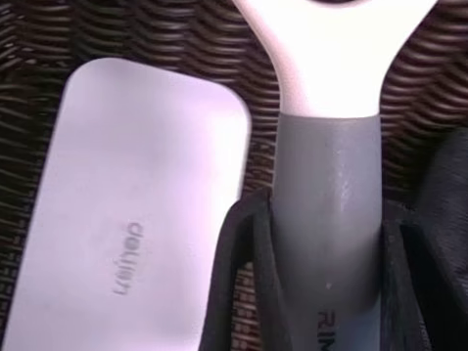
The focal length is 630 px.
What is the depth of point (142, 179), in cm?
21.1
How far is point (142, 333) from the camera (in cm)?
20.3
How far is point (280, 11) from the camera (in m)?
0.129
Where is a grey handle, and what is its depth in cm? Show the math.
Position in the image: (328, 159)
Edge pixels: (325, 308), (327, 119)
Size in pixels = √((327 − 325)² + (308 − 119)²) = 189 px
Actual size ≈ 4.1 cm
Distance = focal length × actual size ÷ size in pixels = 630 × 4.1 ÷ 189 = 13.7 cm
